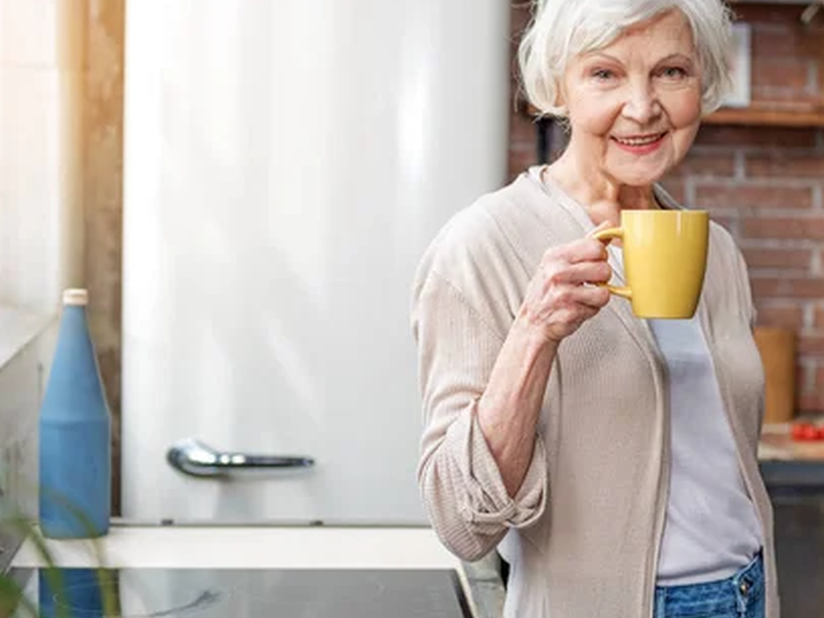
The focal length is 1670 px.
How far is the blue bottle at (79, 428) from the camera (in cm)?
183.5
